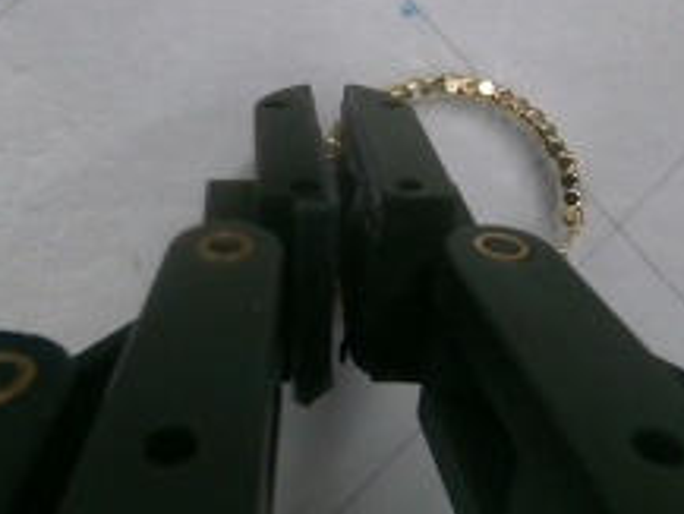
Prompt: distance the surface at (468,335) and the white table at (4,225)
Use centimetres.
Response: Around 7.1 centimetres.

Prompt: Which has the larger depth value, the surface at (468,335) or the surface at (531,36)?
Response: The surface at (531,36) is farther.

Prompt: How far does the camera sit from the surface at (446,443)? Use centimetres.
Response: Roughly 8.4 centimetres.

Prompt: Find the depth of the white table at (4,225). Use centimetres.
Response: Roughly 10.0 centimetres.

